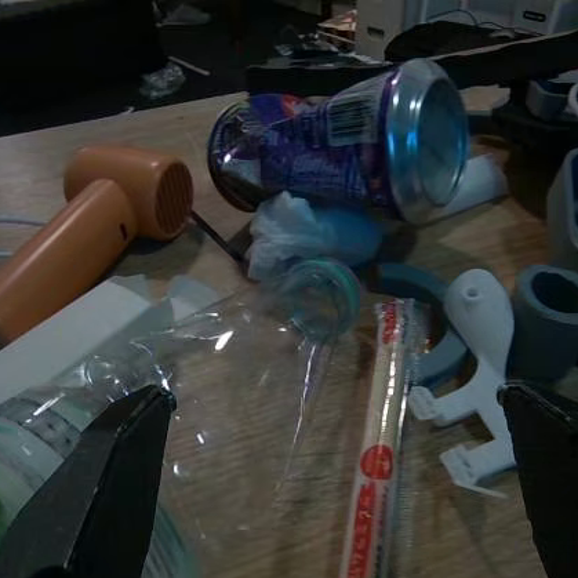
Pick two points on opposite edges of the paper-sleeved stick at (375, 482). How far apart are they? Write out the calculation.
Physical span ≈ 1.2 cm
Opposite edges: (355, 479), (395, 485)
Span in pixels = √((395 − 355)² + (485 − 479)²) = 40 px
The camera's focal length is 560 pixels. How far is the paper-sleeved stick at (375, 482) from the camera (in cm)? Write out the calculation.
Depth = focal length × physical span ÷ span in pixels = 560 × 1.2 ÷ 40 = 16.8 cm
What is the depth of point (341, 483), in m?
0.181
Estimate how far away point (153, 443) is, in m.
0.096
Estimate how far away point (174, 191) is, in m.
0.279
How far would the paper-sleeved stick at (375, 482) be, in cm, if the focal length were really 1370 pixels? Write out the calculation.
Depth = focal length × physical span ÷ span in pixels = 1370 × 1.2 ÷ 40 = 41.1 cm
